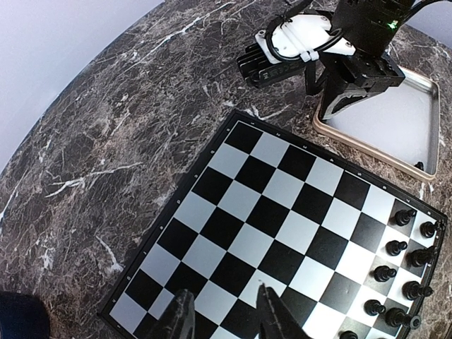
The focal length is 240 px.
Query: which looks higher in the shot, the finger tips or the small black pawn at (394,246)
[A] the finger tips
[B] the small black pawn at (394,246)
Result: B
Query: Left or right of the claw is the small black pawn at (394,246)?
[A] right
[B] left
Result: A
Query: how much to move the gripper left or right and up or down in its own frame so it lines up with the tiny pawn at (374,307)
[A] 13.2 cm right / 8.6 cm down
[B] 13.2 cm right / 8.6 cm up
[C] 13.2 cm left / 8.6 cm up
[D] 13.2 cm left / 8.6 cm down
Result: A
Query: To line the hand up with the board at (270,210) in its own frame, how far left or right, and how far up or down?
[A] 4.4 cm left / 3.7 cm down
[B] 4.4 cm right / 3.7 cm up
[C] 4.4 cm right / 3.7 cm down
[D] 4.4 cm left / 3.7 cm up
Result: C
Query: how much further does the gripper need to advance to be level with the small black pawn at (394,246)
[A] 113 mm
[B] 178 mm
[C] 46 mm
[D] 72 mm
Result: D
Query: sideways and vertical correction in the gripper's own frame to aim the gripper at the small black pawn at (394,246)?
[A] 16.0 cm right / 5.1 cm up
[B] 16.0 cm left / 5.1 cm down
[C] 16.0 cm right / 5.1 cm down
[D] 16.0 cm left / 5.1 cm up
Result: C
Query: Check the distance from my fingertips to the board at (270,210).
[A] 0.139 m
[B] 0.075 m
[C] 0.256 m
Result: A
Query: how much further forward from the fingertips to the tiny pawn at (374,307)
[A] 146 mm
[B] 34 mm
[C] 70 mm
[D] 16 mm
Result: B
